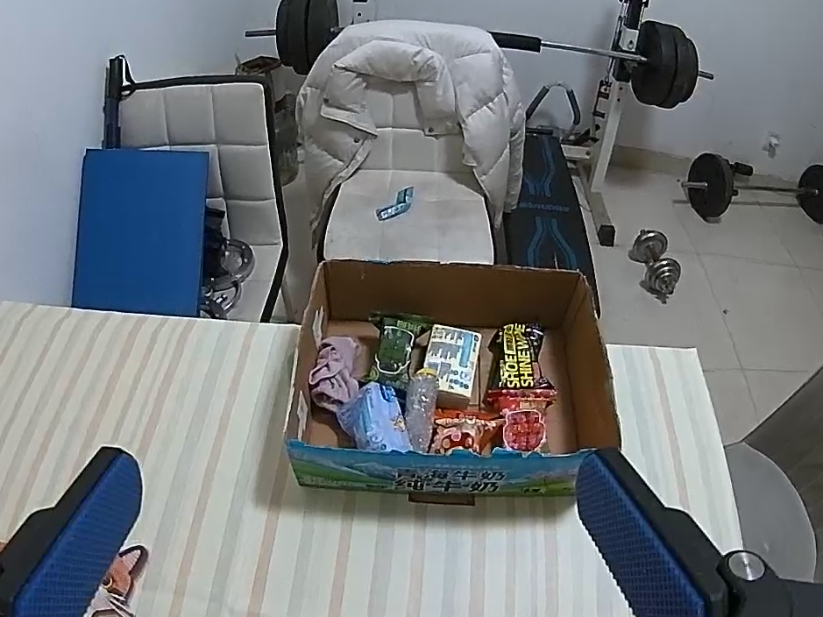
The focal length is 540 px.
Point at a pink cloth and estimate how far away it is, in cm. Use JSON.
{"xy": [336, 372], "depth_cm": 60.2}
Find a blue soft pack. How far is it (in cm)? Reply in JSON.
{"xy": [375, 417], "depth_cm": 54.1}
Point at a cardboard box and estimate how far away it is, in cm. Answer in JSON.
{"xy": [592, 365], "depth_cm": 56.4}
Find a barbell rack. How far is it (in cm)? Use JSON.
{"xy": [634, 67], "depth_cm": 160.4}
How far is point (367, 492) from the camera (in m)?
0.550
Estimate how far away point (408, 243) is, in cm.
127.8
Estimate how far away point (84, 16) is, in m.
0.964
